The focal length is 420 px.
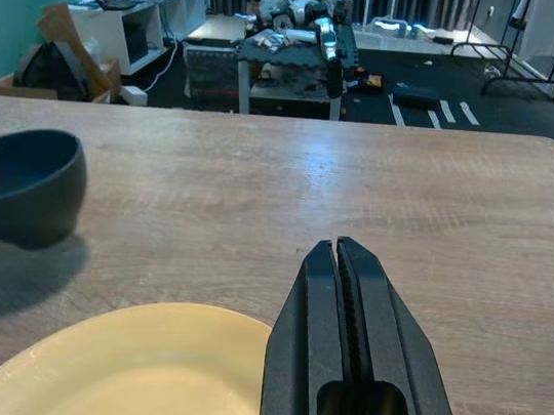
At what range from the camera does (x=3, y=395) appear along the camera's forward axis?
214 millimetres

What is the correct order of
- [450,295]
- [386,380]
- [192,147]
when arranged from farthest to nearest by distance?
[192,147]
[450,295]
[386,380]

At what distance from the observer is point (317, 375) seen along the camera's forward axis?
0.067 m

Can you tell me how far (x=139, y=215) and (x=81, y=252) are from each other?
0.195 ft

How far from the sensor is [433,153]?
1.592 ft

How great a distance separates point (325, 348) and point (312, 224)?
298 millimetres

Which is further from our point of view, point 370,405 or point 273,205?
point 273,205

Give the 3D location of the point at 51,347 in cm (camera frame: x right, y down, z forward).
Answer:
(-12.5, 7.8, 23.4)

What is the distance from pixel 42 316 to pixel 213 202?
6.58 inches

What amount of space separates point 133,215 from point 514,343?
31.2 centimetres

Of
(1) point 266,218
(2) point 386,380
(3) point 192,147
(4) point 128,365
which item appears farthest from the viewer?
(3) point 192,147

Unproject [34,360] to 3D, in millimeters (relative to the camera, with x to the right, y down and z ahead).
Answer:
(-131, 83, 229)

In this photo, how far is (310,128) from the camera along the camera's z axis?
525mm

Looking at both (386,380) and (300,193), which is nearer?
(386,380)

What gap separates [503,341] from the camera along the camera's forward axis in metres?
0.266

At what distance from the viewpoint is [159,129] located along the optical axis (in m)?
0.511

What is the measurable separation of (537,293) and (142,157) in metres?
0.396

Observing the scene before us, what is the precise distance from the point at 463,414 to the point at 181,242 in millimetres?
232

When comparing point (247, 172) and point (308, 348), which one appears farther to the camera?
point (247, 172)

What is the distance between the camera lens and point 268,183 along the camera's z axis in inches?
16.60

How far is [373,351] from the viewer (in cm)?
6.9

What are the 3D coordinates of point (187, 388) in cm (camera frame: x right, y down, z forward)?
(-4.8, 9.6, 22.2)

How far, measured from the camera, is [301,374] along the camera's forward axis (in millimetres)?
69
